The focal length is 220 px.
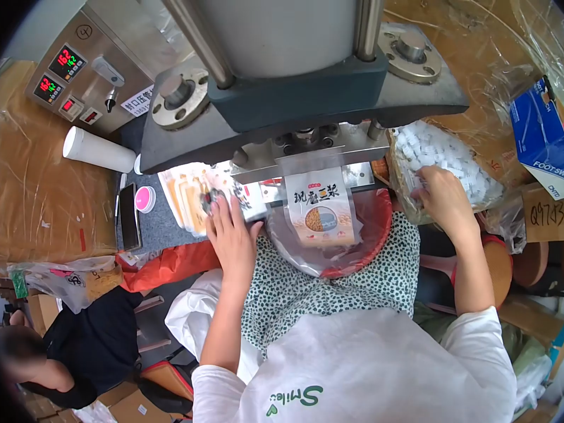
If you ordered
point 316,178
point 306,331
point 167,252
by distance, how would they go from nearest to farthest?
point 306,331
point 316,178
point 167,252

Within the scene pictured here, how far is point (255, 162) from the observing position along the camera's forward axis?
0.837ft

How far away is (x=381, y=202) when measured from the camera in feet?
1.769

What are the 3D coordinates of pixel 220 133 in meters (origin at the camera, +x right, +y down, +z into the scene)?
(-0.038, -0.047, 0.122)

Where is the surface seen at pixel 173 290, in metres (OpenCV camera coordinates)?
(-0.619, 0.438, 1.057)

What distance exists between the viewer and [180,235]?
16.00 inches

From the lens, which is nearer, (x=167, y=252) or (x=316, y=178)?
(x=316, y=178)

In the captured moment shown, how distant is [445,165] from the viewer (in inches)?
11.10

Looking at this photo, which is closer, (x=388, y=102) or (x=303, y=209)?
(x=388, y=102)

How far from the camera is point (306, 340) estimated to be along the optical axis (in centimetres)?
26.2

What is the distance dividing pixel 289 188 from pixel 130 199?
39.9 centimetres

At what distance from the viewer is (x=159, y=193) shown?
430 mm

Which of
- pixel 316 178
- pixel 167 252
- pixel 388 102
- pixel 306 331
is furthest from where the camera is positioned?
pixel 167 252

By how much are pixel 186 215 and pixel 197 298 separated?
0.316m

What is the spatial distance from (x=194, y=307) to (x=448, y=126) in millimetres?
730

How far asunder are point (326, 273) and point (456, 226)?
1.220 ft

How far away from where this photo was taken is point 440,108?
0.105 meters

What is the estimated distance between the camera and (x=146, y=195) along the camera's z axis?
0.417 metres

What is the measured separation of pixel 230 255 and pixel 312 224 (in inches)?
5.62

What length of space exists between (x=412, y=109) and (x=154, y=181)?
1.636ft

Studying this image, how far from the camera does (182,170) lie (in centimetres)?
40.3

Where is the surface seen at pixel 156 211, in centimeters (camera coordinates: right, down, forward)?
(-27.9, 0.0, 42.4)
